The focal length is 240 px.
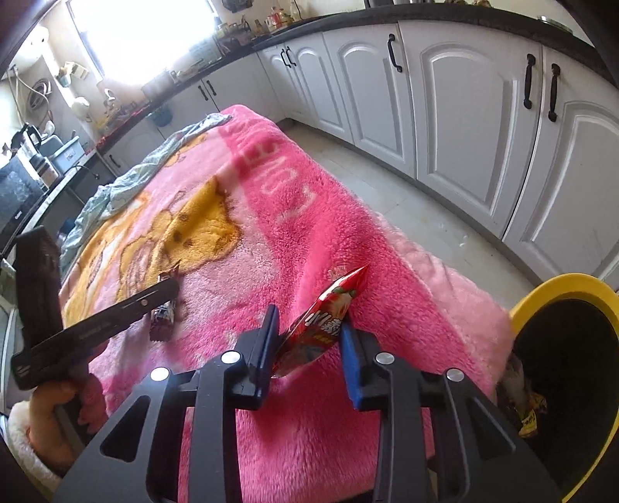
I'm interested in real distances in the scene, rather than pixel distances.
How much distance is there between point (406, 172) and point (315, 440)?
3.130ft

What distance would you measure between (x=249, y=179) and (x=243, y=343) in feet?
0.717

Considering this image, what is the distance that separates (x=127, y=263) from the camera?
0.265 metres

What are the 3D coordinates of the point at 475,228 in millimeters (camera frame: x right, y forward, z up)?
(598, 686, 94)

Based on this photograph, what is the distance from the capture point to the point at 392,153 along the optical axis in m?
0.852

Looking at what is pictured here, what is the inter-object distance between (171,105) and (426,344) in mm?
1728

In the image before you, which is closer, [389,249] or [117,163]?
[389,249]

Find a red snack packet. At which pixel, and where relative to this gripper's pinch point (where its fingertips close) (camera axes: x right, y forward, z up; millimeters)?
(329, 313), offset (9, -22, 9)

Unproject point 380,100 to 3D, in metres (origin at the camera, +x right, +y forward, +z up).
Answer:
(0.261, 0.684, 0.546)

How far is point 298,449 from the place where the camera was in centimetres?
9.4

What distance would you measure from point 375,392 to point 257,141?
0.318 metres

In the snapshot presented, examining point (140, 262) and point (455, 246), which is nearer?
point (140, 262)

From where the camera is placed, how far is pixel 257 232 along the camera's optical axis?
0.207m

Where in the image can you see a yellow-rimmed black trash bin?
(561,294)

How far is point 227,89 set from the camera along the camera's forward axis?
1.252 metres

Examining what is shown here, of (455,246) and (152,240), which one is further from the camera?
(455,246)

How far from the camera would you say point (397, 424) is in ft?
0.159

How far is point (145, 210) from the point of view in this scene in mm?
341

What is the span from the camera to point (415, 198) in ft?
2.928
